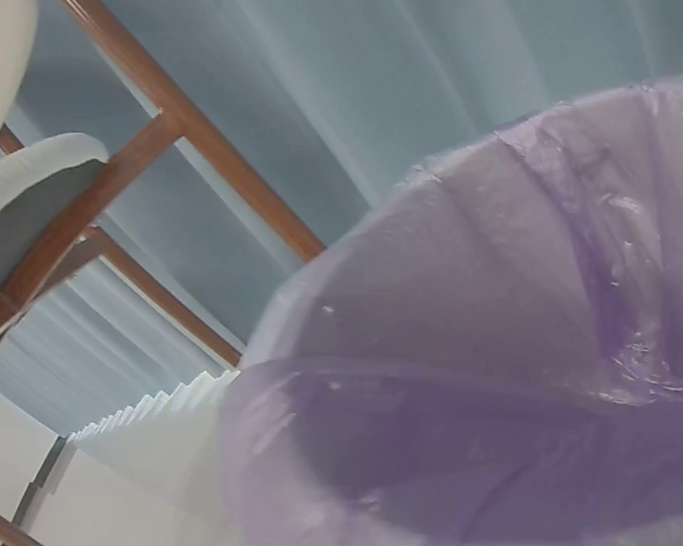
[INFO] farther from viewpoint the spot at pixel (458, 113) vs the spot at pixel (139, 236): the spot at pixel (139, 236)
[INFO] farther from viewpoint the spot at pixel (502, 29) vs the spot at pixel (210, 310): the spot at pixel (210, 310)
[INFO] farther from viewpoint the spot at pixel (175, 397) vs the spot at pixel (564, 27): the spot at pixel (175, 397)
[INFO] the spot at pixel (175, 397) distance from the spot at pixel (434, 43): 1067 millimetres
[INFO] the spot at pixel (434, 43) z distance from camera: 403 millimetres
